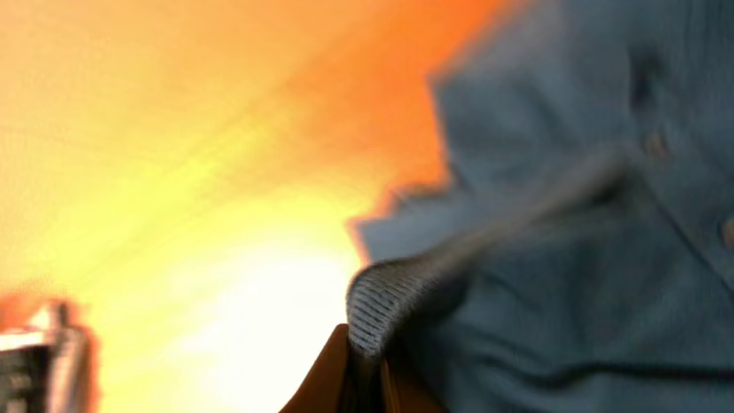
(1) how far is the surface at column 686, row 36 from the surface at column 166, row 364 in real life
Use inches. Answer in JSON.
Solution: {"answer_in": 22.9}
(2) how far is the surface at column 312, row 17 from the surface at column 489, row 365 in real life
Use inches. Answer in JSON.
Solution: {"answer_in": 13.7}
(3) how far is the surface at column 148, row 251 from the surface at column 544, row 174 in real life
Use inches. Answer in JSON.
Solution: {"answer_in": 20.2}
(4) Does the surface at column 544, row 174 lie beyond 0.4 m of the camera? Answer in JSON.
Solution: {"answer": false}
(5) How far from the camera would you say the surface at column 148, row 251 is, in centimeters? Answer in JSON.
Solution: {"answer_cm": 52.2}
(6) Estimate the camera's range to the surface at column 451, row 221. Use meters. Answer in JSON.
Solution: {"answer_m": 0.286}
